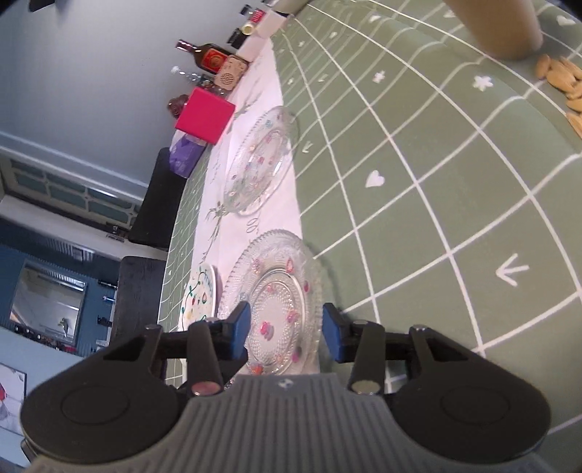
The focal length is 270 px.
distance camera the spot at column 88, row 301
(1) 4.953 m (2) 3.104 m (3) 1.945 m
(3)
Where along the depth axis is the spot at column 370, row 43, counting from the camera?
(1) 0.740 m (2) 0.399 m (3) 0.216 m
(3)
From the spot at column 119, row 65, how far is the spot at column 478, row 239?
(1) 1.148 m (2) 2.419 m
(1)
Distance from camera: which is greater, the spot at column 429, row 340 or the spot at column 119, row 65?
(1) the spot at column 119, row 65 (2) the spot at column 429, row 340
(1)
